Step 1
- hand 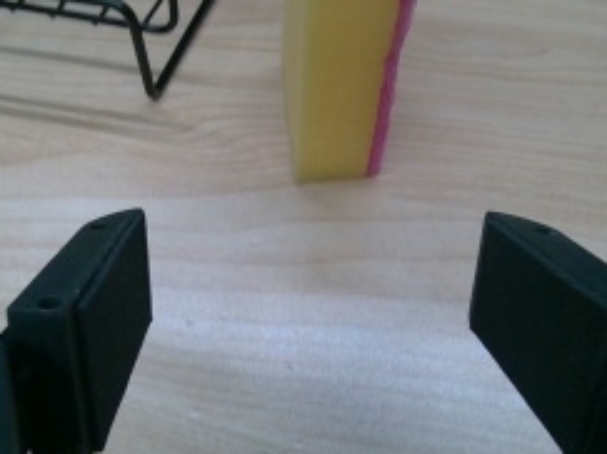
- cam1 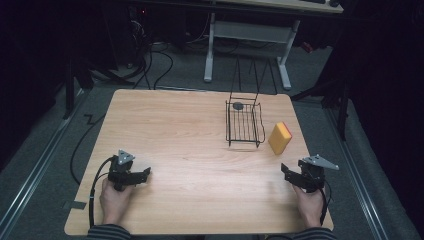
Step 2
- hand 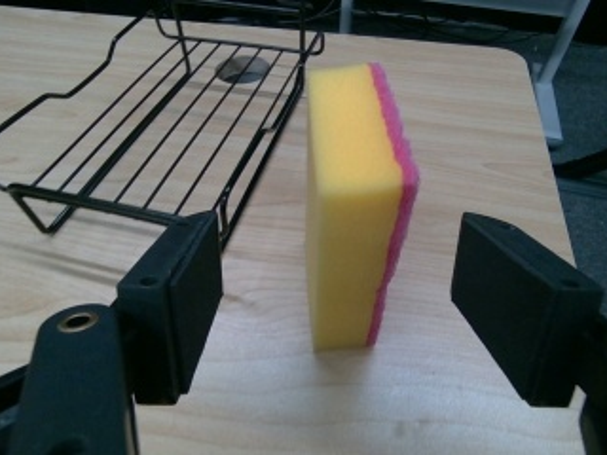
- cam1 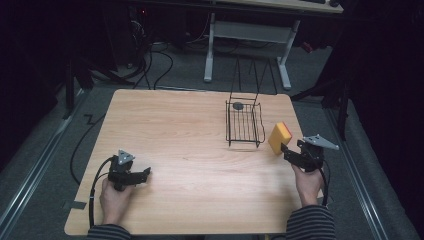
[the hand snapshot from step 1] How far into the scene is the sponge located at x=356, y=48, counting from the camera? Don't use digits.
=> Fifteen centimetres
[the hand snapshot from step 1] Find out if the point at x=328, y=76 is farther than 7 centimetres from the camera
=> Yes
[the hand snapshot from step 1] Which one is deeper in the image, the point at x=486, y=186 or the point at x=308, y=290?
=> The point at x=486, y=186
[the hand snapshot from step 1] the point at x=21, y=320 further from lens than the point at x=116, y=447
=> No
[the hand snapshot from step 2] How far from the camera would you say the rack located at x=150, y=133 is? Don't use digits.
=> Thirty-one centimetres
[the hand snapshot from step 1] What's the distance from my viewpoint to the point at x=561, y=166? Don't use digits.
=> Twenty centimetres
